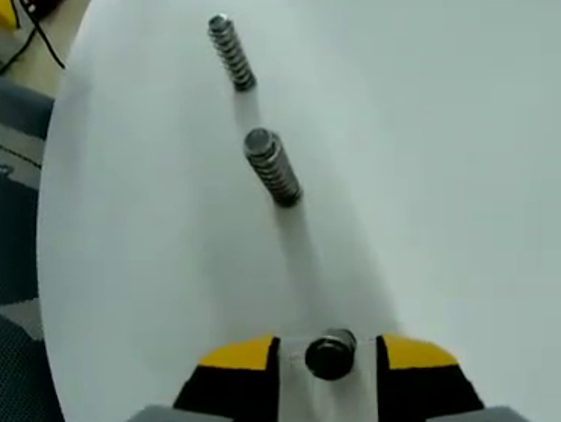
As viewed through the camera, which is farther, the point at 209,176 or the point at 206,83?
the point at 206,83

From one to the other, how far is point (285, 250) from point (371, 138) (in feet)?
0.26

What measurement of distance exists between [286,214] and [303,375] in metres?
0.08

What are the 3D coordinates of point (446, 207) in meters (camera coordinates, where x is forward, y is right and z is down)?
(0.150, 0.086, -0.001)

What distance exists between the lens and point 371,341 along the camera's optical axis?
0.14 meters

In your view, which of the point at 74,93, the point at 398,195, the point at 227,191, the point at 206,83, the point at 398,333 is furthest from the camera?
the point at 74,93

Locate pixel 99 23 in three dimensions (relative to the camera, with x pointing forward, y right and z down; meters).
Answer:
(0.306, -0.243, -0.227)

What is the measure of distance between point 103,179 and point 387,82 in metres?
0.21

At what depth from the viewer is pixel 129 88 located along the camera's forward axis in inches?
9.30

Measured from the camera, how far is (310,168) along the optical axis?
0.571 ft

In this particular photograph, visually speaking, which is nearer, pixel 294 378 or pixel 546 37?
pixel 294 378

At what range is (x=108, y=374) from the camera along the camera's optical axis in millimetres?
163

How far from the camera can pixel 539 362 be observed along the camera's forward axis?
0.11 metres

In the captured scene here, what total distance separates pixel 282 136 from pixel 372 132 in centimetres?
5.3

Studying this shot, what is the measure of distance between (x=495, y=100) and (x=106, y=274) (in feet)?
0.91

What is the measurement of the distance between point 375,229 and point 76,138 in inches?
9.98

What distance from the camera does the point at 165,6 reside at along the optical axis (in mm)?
273

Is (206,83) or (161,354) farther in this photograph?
(206,83)

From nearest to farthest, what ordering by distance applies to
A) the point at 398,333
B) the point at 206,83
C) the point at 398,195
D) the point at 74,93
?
the point at 398,333
the point at 398,195
the point at 206,83
the point at 74,93

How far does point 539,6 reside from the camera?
0.18m

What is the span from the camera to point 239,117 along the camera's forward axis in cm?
19.7

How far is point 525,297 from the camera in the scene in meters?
0.12

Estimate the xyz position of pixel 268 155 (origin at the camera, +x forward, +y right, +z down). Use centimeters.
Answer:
(12.1, -0.5, -2.1)
